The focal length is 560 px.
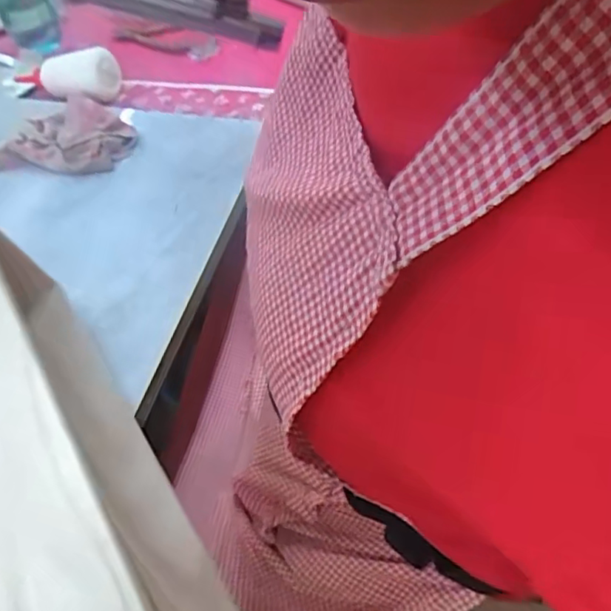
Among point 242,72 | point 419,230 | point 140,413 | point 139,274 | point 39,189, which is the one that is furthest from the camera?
point 242,72

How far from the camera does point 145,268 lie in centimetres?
53.9

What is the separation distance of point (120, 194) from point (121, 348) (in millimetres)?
222

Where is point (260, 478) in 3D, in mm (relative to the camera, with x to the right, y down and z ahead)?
(-34, 133, 426)

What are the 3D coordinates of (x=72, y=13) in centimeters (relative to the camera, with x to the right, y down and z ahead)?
(-36.6, -45.7, 87.2)

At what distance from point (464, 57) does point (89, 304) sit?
403 mm

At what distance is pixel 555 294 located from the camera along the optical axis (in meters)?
0.138

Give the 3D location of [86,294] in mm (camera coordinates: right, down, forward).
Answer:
(-199, -10, 505)

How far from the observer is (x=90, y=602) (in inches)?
9.10

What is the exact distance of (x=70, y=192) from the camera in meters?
0.626

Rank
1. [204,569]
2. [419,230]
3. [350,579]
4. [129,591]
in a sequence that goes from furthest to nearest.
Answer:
[350,579], [204,569], [129,591], [419,230]

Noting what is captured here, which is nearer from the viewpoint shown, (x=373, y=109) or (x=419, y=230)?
(x=419, y=230)

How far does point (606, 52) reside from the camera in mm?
119

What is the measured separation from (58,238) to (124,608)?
429 mm

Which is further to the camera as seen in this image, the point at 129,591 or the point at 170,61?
the point at 170,61

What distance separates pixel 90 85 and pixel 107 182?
17.1 centimetres

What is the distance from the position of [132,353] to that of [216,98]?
41.7cm

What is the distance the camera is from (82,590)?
235mm

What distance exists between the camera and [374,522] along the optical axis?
1.219ft

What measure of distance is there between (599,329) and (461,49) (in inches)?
4.46

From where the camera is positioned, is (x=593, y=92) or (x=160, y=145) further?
(x=160, y=145)

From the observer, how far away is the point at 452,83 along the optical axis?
0.196m

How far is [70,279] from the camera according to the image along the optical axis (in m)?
0.512
